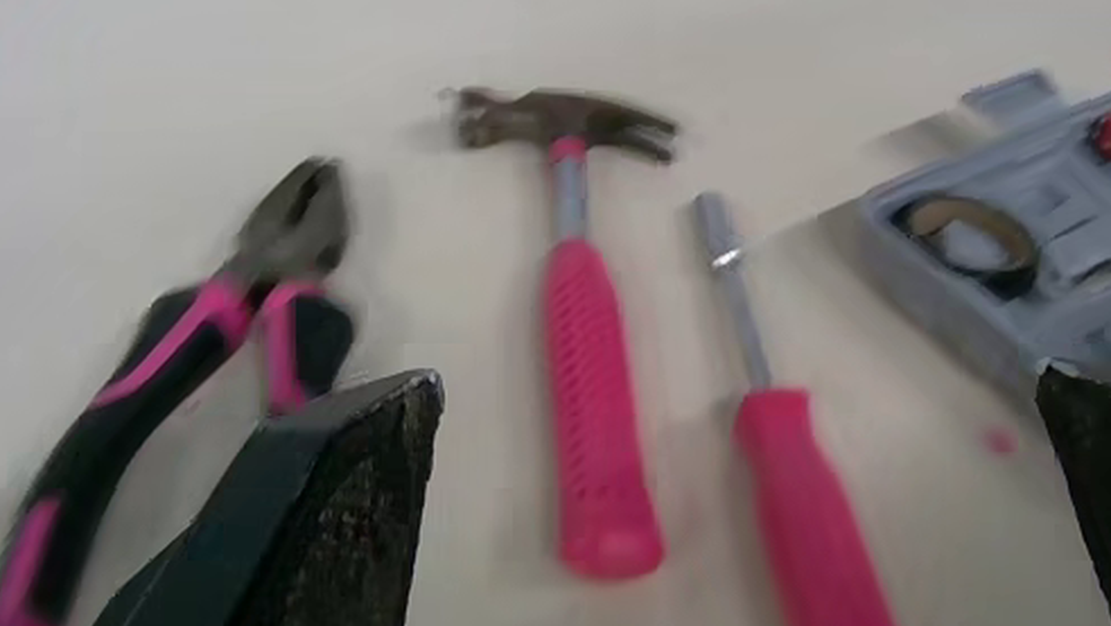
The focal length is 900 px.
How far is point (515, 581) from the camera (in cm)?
18.2
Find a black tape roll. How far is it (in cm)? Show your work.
Pixel: (931, 215)
Opposite edges: (907, 204), (1035, 271)
Size in the image = √((1035 − 907)² + (271 − 204)²) = 144 px
Physical size ≈ 4.3 cm
Distance = focal length × physical size / size in the image = 900 × 4.3 / 144 = 26.9 cm
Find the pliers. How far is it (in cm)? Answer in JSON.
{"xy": [263, 290], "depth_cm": 21.8}
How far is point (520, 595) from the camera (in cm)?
18.0
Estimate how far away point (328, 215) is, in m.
0.24
